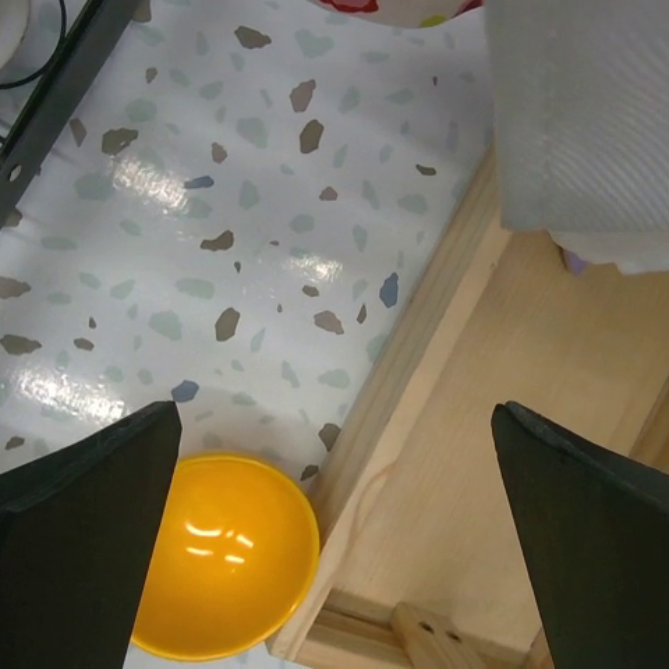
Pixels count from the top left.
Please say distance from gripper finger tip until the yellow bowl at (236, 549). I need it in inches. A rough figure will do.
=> ~8 in.
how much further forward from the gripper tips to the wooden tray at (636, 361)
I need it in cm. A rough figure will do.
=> ~17 cm.
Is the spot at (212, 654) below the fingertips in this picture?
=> Yes.
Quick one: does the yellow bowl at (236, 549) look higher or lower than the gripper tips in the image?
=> Lower.
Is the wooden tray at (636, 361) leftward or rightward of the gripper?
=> Right.
